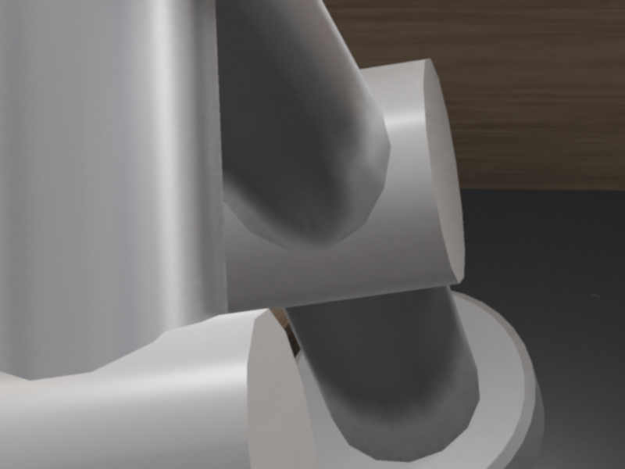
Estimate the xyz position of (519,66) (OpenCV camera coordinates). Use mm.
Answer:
(90, -72, 1080)

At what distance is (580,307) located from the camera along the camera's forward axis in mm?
1124

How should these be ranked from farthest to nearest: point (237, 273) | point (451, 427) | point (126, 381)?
point (451, 427)
point (237, 273)
point (126, 381)

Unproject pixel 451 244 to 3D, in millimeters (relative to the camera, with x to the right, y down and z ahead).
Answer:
(51, 4, 923)

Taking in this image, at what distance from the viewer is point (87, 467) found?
56.1 cm

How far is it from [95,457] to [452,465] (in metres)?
0.509

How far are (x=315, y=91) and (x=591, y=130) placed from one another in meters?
0.347

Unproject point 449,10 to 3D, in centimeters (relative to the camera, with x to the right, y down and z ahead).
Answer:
(5.8, -9.4, 105.2)

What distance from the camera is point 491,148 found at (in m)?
1.139

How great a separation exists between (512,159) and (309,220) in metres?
0.288

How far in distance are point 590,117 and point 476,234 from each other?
0.284 feet

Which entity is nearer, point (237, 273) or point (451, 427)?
point (237, 273)

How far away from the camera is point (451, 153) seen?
96.6 centimetres

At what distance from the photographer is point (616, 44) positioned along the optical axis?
1.055 metres

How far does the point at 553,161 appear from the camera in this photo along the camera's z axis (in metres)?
1.140

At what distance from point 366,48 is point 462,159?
9.2 cm

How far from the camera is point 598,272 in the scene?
113.1 cm

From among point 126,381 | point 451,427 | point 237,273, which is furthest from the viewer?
point 451,427

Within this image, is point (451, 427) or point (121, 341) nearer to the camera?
point (121, 341)

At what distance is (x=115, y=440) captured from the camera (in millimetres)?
563

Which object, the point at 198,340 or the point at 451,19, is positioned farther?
the point at 451,19

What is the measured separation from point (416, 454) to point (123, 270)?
48.8 centimetres

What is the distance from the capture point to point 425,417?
1035mm
